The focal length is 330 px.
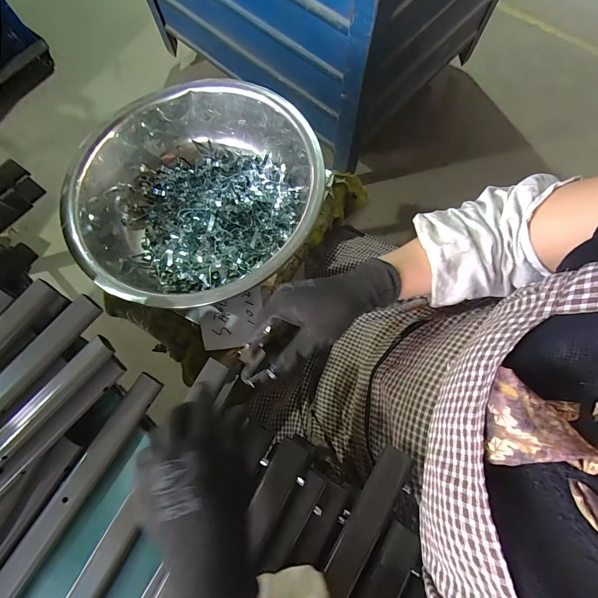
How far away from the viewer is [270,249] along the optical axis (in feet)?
1.76

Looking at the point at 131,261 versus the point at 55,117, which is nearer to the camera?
the point at 131,261

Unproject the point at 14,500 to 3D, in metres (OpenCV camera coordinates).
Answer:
(-0.273, 0.194, 0.312)

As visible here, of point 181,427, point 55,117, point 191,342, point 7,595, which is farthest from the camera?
point 55,117

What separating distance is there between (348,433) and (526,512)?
11.19 inches

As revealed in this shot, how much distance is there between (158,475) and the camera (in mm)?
231

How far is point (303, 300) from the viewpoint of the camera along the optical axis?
1.010 feet

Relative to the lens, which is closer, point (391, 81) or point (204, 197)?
point (204, 197)

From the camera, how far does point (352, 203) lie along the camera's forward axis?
2.097 ft

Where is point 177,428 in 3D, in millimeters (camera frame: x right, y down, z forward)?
(-96, 102, 256)

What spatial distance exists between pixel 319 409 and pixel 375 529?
212 millimetres

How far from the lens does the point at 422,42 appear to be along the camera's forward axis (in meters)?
1.01

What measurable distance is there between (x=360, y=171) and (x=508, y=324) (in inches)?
46.89

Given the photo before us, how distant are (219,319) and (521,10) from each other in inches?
77.79

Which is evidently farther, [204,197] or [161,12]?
[161,12]

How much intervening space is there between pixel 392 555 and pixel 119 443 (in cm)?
28.8

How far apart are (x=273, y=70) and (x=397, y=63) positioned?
1.274ft

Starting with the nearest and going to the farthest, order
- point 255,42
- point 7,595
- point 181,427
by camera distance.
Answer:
point 181,427, point 7,595, point 255,42

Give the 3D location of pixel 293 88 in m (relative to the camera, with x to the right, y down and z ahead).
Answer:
(-0.017, -0.673, 1.037)

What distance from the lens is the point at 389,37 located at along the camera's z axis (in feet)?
2.83

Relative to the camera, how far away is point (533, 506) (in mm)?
177

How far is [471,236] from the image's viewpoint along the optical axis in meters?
0.32

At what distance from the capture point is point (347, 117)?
0.97m
